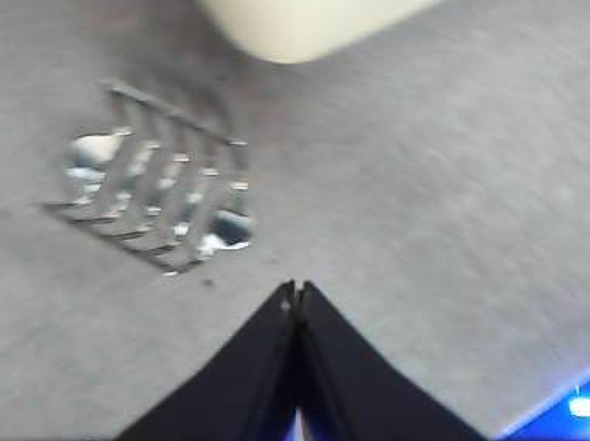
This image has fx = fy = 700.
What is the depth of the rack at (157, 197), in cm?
41.4
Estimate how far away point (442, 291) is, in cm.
40.1
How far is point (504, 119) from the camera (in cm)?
42.3
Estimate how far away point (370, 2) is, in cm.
36.2
